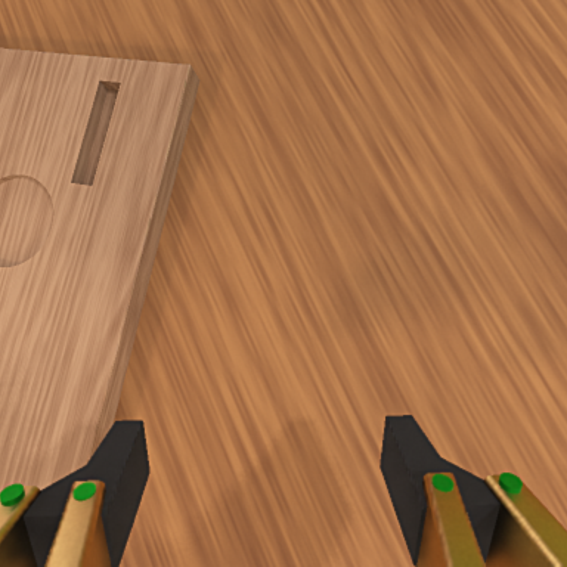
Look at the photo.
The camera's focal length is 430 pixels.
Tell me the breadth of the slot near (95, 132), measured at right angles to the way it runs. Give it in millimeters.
11 millimeters
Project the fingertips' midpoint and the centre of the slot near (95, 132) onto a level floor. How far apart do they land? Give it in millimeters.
144 millimeters
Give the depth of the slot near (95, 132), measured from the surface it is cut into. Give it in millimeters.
7 millimeters
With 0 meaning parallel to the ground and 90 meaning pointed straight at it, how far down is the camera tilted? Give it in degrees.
77 degrees
